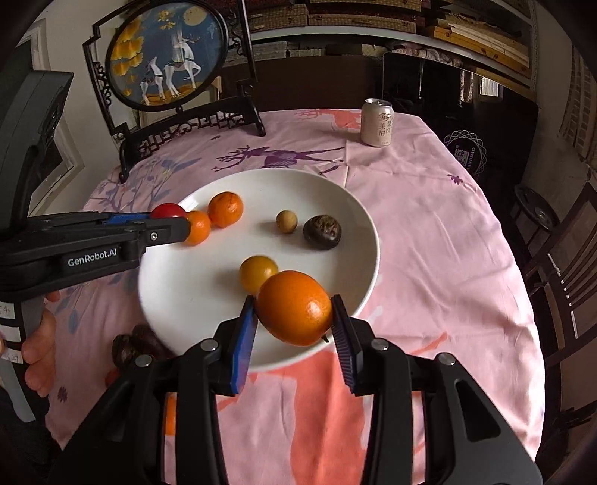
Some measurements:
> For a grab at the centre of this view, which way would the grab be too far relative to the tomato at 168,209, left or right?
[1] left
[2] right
2
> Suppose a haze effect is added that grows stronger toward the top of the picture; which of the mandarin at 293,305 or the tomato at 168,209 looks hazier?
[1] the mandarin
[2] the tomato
2
